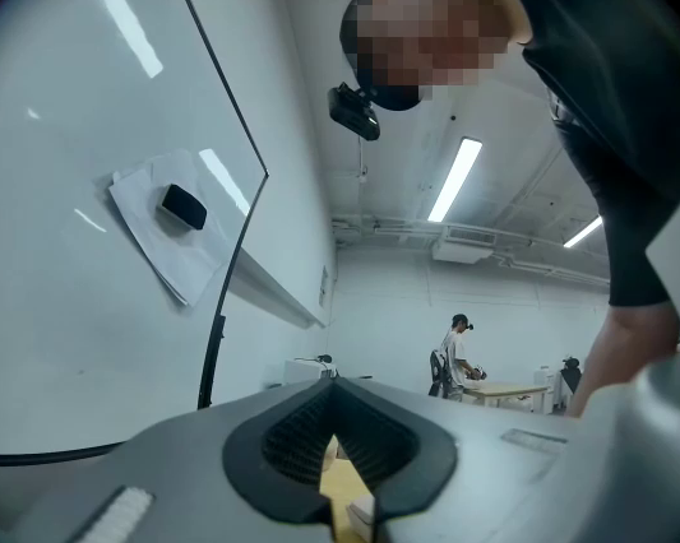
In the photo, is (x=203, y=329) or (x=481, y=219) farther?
(x=481, y=219)

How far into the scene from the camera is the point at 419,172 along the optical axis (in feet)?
8.01

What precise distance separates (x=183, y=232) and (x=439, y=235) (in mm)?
3651

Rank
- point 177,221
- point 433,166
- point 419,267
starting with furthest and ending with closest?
1. point 419,267
2. point 433,166
3. point 177,221

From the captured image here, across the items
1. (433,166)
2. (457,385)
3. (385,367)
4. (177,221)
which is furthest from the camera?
(385,367)

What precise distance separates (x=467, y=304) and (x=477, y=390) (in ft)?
6.48

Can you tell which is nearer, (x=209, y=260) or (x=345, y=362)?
(x=209, y=260)

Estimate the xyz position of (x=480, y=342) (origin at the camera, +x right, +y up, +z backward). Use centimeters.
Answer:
(259.3, -125.6, -293.1)

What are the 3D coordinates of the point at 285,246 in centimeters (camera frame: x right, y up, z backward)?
(-39.2, 18.2, -135.1)

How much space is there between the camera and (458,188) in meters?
1.97

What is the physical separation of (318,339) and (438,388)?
1841mm

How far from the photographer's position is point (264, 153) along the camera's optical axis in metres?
0.95

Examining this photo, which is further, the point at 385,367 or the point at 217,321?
the point at 385,367

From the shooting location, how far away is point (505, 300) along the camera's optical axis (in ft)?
10.40

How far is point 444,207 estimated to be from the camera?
2.27 meters

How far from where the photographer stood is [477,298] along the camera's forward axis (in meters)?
3.24

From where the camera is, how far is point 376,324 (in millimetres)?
3196

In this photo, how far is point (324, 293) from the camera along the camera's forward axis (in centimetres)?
284.7

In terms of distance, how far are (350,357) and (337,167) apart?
9.361ft

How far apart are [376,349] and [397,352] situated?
35.3 cm

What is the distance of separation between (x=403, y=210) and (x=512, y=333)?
3196 mm

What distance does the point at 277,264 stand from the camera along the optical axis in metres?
1.22

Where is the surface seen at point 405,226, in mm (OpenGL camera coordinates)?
(1132, 804, -3256)
